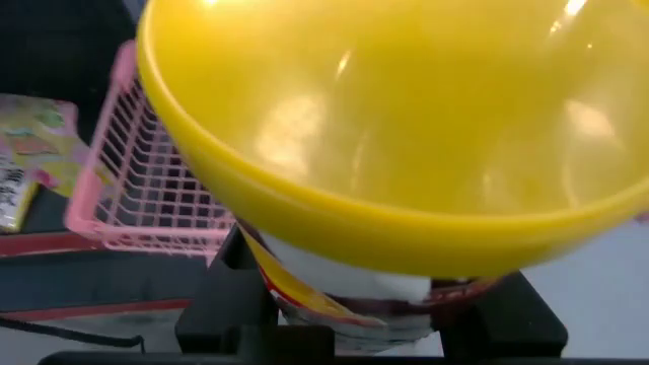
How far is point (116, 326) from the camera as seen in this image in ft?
3.031

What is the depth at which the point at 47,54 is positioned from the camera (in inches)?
22.75

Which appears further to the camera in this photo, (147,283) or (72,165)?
(147,283)

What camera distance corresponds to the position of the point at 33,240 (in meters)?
0.578

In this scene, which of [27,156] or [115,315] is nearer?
[27,156]

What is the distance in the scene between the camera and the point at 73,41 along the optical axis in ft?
1.817

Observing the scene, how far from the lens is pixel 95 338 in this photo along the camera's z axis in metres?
0.915

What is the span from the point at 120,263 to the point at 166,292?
16.5 centimetres

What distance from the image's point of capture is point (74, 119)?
0.473m

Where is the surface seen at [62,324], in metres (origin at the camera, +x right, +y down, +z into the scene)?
(-0.712, 0.385, 0.916)

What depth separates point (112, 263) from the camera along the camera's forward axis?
940 millimetres

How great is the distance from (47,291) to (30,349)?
154mm

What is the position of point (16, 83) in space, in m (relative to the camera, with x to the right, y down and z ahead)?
(-0.575, -0.190, 0.630)

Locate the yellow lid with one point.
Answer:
(407, 132)

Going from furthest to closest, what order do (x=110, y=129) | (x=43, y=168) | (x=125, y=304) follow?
1. (x=125, y=304)
2. (x=43, y=168)
3. (x=110, y=129)

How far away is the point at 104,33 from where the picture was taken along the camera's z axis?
543 mm

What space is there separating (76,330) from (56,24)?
80.0 cm

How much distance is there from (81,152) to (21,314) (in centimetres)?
70.6
